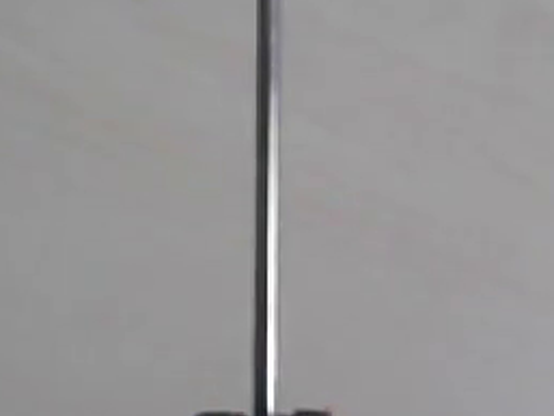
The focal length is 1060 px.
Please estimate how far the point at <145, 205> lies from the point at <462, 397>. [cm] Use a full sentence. The distance of the point at <145, 205> from the point at <462, 397> is about 10.9 centimeters.
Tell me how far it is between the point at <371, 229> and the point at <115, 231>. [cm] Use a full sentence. distance from the point at <371, 229> to the point at <115, 231> is roughly 7.3 centimeters
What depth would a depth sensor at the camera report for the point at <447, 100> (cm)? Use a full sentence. Seen from the camera, the point at <447, 100> lies at a depth of 30.4 centimeters.
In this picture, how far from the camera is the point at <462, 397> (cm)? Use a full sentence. In camera coordinates, the point at <462, 397> has a depth of 31.4 centimeters.
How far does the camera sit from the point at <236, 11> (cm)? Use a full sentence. The distance from the camera to the point at <236, 11> comes out to 29.1 centimeters.
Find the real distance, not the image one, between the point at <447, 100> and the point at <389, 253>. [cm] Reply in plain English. Straight-line distance, the point at <447, 100> to the point at <389, 253>: 4.7 centimeters.
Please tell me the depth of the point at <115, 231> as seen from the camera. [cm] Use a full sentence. Relative to the camera, the point at <115, 231> sits at a depth of 29.1 centimeters.
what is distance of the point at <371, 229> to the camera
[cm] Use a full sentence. From the lens, the point at <371, 229> is about 30.4 centimeters away.
